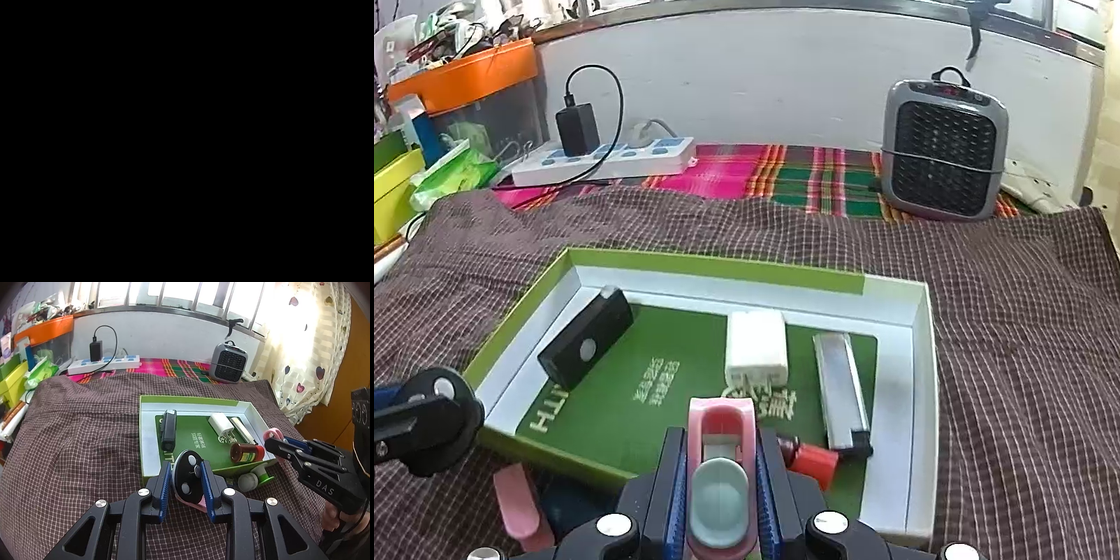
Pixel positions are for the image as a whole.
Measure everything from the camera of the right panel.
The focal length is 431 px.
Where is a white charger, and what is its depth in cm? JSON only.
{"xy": [755, 347], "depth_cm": 22.4}
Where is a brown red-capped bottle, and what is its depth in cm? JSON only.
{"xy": [810, 458], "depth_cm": 16.5}
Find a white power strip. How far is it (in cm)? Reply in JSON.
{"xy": [614, 163], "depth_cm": 49.0}
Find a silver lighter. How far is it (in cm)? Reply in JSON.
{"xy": [841, 385], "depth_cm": 21.2}
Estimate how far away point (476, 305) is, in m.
0.320
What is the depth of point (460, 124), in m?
0.557
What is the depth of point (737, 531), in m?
0.096
